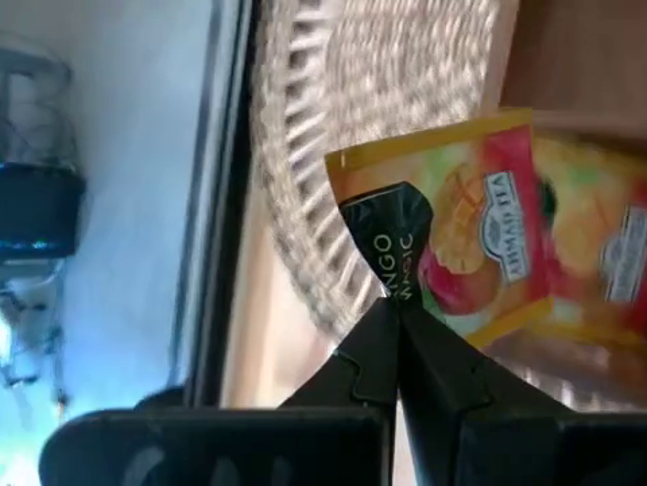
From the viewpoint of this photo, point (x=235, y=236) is 32.5 cm away.
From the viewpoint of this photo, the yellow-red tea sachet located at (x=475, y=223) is 11.3 cm away.
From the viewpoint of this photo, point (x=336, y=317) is 25.9 cm away.
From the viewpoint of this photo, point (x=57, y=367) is 276.3 cm away.
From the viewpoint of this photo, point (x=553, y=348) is 13.4 cm away.
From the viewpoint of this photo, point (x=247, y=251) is 31.8 cm away.
